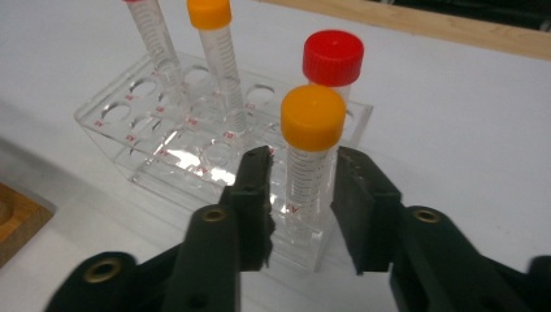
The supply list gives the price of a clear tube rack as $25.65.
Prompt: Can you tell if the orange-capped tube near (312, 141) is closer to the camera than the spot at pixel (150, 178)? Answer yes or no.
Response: yes

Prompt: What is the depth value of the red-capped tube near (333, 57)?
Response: Somewhere near 9.2 centimeters.

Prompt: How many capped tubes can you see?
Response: Four tubes.

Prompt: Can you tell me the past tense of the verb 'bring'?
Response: It's 'brought'.

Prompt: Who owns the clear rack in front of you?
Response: I can't tell from the photo.

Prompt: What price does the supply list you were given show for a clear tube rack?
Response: The supply list shows a price of $25.65.

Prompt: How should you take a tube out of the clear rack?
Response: Grip gently and lift straight up.

